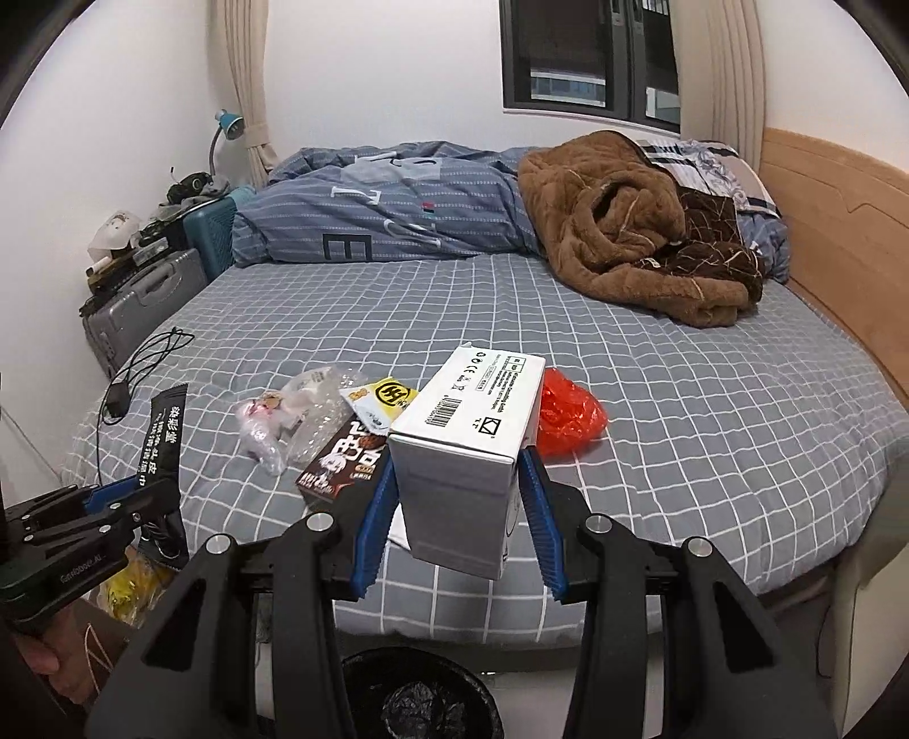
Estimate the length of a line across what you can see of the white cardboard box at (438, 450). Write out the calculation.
Physical size: about 4.0 cm
Edge pixels: (388, 438), (515, 469)
Size in the image = sqrt((515 - 388)^2 + (469 - 438)^2) = 131 px
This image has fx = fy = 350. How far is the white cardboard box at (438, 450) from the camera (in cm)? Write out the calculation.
Distance = focal length * physical size / size in the image = 350 * 4.0 / 131 = 10.7 cm
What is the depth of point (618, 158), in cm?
82.3
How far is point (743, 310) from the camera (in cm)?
69.3
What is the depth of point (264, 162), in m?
1.07
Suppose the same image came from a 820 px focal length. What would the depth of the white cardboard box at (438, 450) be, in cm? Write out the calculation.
Distance = focal length * physical size / size in the image = 820 * 4.0 / 131 = 25.0 cm
